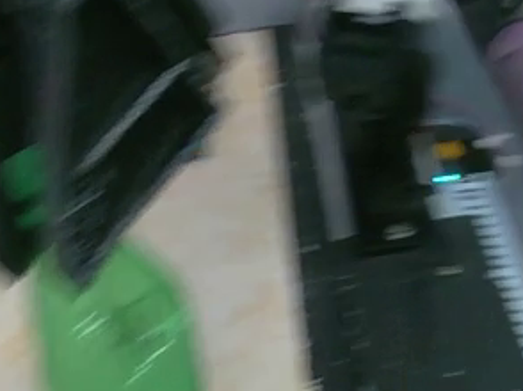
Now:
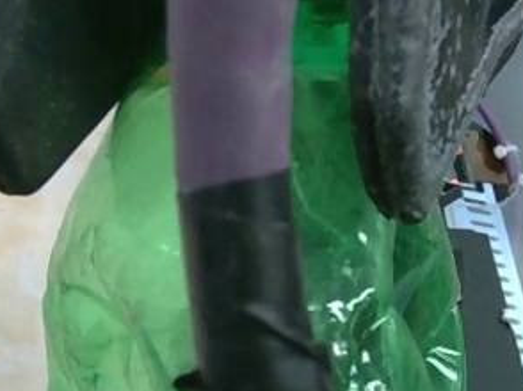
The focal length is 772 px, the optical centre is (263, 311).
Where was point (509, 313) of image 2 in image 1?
[502, 271]
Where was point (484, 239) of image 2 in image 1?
[471, 219]
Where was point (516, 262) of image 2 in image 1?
[506, 228]
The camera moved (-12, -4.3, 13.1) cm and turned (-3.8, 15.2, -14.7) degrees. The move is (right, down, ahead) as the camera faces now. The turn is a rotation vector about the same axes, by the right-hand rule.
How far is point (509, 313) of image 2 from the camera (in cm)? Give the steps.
In image 1: (502, 271)
Lens distortion: small
Corrected for the turn = (502, 271) rotated by (3.8, -15.2, 14.7) degrees = (301, 257)
Parallax in x = 301 - 509 = -208 px
Pixels from centre = 301 - 263 = 38 px
Depth = (focal length × move right - pixels from centre × move ahead) / parallax = (772 × (-12) - 38 × 13.1) / (-208) = (-9264 - 497.8) / (-208) = -9761.8 / (-208) = 46.9 cm
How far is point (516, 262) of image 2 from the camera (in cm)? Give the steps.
In image 1: (506, 228)
Lens distortion: small
Corrected for the turn = (506, 228) rotated by (3.8, -15.2, 14.7) degrees = (315, 218)
Parallax in x = 315 - 516 = -201 px
Pixels from centre = 315 - 263 = 52 px
Depth = (focal length × move right - pixels from centre × move ahead) / parallax = (772 × (-12) - 52 × 13.1) / (-201) = (-9264 - 681.2) / (-201) = -9945.2 / (-201) = 49.5 cm
